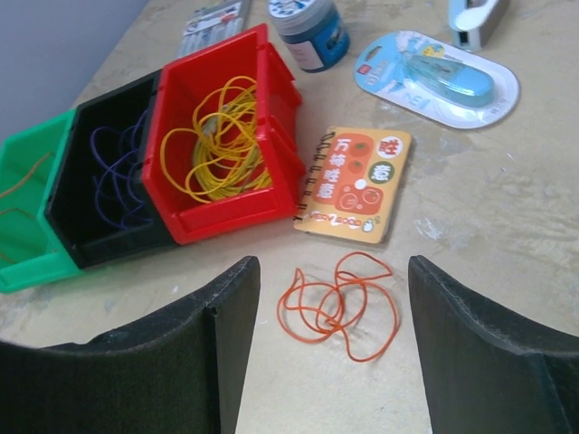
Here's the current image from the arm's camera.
Which image half, left or right, should the arm drop a lid in so it shares a side with the black bin at 102,216?
Answer: left
After a pan to centre the green bin at 38,264 that goes twice as far as needed, on which side of centre does the green bin at 38,264 end up, right or left?
Answer: right
